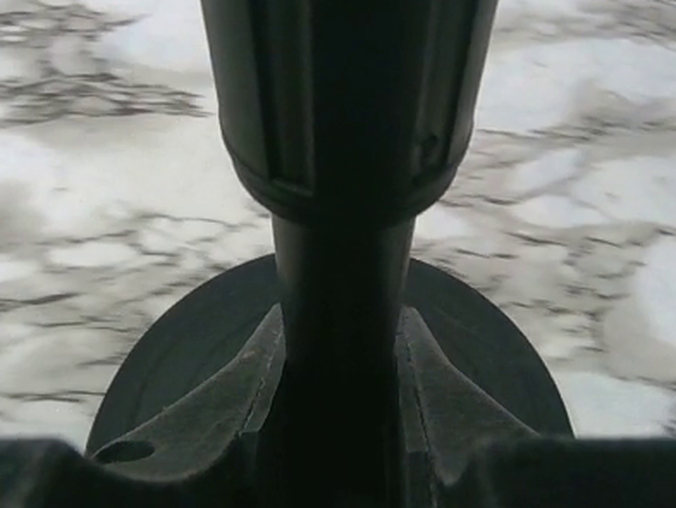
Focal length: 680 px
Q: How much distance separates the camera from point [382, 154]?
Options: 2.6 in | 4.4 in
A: 2.6 in
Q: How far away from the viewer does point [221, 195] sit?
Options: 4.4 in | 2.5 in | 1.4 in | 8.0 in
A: 8.0 in
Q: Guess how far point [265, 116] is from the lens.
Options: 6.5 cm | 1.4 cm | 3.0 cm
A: 6.5 cm
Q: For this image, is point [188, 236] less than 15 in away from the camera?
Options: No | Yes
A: Yes
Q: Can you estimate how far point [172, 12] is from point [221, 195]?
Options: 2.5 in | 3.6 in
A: 3.6 in
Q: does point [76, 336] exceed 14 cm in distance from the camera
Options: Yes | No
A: Yes
